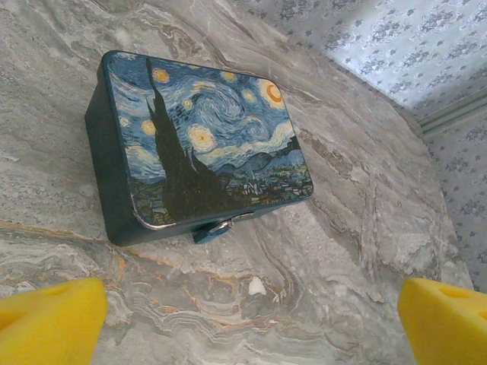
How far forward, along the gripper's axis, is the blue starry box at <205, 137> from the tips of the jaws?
14.9 cm.

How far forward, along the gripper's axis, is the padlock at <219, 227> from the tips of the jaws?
14.0 cm.

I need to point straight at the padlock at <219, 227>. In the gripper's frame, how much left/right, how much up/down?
Left by 2.3 cm, down by 7.3 cm.

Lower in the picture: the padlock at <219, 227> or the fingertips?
The fingertips.

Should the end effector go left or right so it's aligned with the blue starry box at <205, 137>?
Left.

